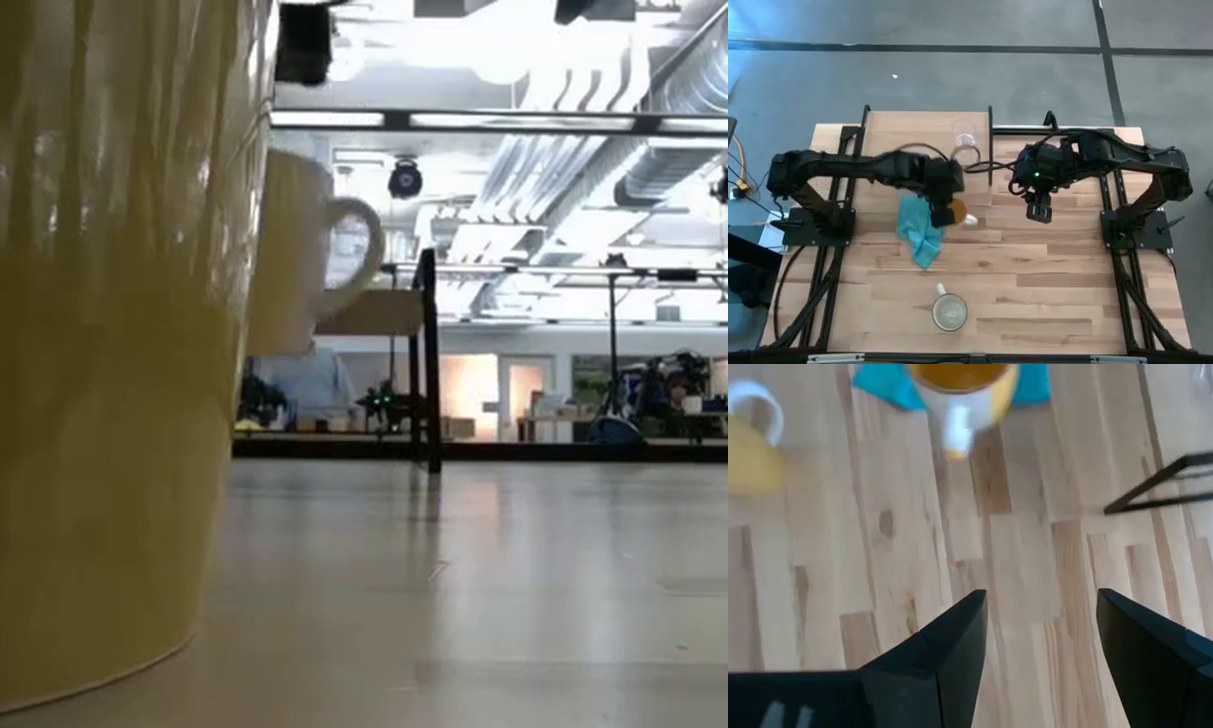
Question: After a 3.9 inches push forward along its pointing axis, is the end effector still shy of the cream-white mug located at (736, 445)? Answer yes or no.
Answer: yes

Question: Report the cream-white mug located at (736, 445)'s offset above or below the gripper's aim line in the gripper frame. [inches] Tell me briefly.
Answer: It's 1.5 inches up.

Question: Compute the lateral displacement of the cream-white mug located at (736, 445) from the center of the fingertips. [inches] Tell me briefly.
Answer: 10.8 inches left, approximately.

